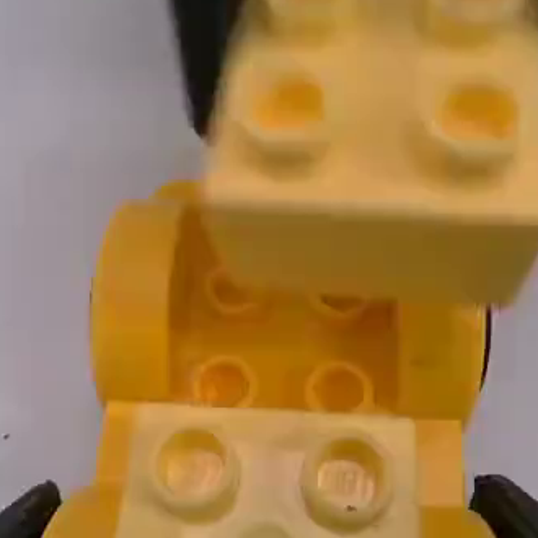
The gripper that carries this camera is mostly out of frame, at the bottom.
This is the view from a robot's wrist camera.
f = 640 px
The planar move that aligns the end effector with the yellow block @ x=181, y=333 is 0.5 in left and 0.9 in up.
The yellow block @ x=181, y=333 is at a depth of 3.8 in.
